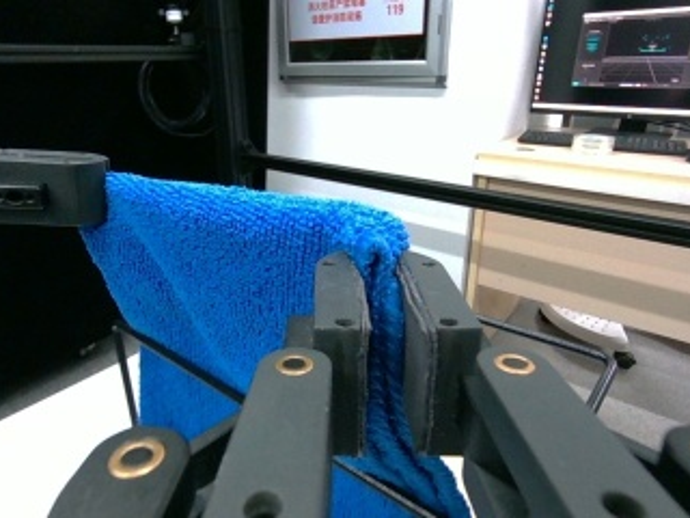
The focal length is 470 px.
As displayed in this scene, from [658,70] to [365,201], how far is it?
94.2cm

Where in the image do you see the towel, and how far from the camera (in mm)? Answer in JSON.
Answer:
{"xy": [233, 281], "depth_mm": 147}

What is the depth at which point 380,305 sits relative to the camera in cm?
9.9

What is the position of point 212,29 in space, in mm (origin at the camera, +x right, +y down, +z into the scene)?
(-390, -675, 1360)

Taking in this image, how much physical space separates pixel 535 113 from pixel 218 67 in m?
1.064

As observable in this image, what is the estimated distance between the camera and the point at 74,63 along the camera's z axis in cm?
121.7

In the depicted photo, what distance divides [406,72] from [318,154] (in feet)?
1.458

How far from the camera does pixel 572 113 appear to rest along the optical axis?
5.068ft

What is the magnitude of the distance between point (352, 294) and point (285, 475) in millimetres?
45

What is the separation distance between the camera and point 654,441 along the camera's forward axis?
1.310 meters

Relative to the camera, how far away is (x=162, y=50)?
1.297m

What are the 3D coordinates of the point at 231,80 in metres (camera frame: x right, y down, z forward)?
(-0.349, -0.548, 1.430)

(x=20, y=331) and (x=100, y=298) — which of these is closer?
(x=20, y=331)

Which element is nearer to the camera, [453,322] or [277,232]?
[453,322]

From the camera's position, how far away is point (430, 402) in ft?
0.257

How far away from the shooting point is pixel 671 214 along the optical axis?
3.578ft

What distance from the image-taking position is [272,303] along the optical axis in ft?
0.446

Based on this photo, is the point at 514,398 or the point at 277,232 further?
the point at 277,232
